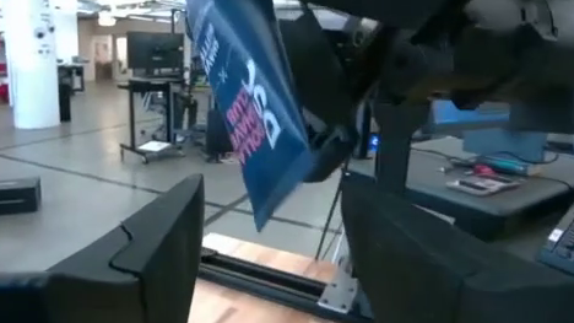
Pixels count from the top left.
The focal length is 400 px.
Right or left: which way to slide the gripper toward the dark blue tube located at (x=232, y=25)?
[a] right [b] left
[b]
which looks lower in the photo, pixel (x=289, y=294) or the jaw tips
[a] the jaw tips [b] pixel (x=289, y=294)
[b]
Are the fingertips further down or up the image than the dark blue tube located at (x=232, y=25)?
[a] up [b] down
[b]
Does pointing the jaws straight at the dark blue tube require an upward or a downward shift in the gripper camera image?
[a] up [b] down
[a]
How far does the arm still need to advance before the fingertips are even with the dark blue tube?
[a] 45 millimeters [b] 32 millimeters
[b]
